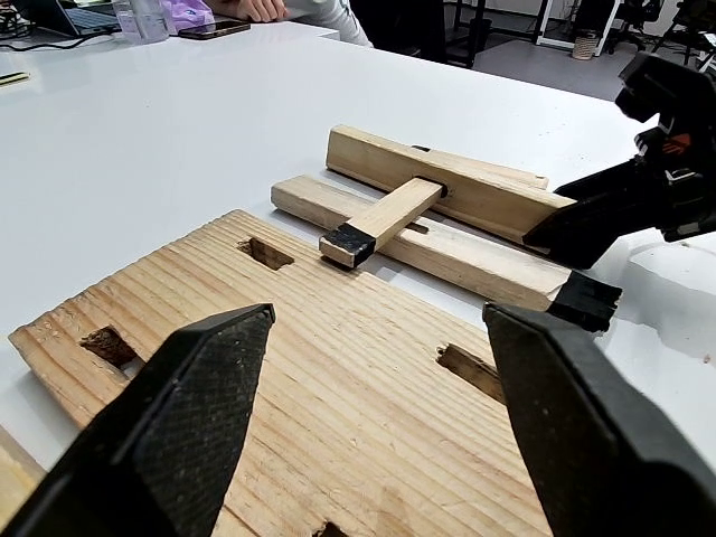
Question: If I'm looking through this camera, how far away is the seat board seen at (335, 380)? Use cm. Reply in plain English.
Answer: Seen from the camera, the seat board seen at (335, 380) lies at a depth of 14.6 centimeters.

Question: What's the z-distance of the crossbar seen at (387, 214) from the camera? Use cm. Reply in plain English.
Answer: The camera sees the crossbar seen at (387, 214) at a depth of 22.7 centimeters.

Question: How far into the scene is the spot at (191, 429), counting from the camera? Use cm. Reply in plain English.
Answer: The depth of the spot at (191, 429) is 6.0 centimeters.

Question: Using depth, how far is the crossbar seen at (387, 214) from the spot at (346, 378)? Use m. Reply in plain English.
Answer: The Euclidean distance from the crossbar seen at (387, 214) to the spot at (346, 378) measures 0.122 meters.

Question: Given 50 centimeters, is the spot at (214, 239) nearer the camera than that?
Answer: yes

